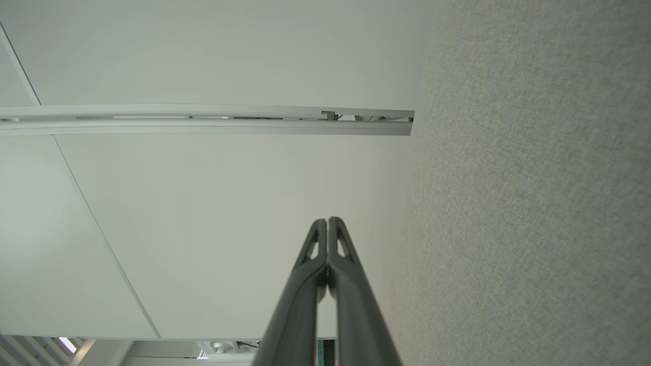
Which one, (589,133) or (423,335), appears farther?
(423,335)

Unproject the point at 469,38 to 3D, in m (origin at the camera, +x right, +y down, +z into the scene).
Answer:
(0.135, -0.132, 0.227)

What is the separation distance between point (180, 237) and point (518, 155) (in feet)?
2.528

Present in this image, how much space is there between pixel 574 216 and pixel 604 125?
4.8 cm

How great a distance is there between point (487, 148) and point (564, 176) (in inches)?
2.79

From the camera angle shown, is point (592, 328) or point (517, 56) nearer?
point (592, 328)

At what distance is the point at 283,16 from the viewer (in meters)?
0.474

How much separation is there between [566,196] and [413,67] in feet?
1.549

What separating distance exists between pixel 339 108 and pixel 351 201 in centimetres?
23.9

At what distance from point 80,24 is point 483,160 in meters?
0.732

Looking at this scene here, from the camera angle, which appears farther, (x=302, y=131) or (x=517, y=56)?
(x=302, y=131)

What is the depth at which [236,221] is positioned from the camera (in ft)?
2.225

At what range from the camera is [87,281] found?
75.9cm

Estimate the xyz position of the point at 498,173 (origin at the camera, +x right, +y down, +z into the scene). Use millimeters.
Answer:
(132, -6, 187)

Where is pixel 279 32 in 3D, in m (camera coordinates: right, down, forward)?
(-0.083, -0.287, 0.484)

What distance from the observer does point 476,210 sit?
0.212 metres

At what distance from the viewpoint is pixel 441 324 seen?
0.866ft

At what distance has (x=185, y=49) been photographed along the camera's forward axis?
0.498 meters

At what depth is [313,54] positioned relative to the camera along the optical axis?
0.500 meters

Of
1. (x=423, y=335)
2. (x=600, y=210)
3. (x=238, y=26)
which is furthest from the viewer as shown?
(x=238, y=26)

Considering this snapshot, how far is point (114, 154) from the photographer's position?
23.09 inches

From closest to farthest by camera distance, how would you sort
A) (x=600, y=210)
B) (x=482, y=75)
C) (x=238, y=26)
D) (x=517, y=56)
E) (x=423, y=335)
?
(x=600, y=210)
(x=517, y=56)
(x=482, y=75)
(x=423, y=335)
(x=238, y=26)

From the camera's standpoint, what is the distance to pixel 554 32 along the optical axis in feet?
0.470
